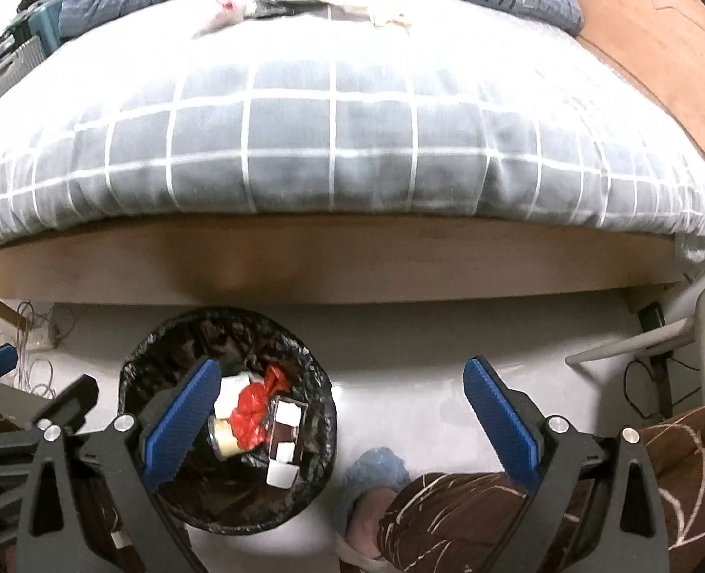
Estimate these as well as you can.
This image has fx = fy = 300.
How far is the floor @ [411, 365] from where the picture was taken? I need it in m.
0.588 meters
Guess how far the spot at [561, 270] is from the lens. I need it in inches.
13.0 inches
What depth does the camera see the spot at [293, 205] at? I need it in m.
0.177 meters
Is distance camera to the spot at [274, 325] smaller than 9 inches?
no
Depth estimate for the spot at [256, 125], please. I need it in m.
0.145 meters
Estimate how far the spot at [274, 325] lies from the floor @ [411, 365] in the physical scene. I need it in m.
0.341 meters
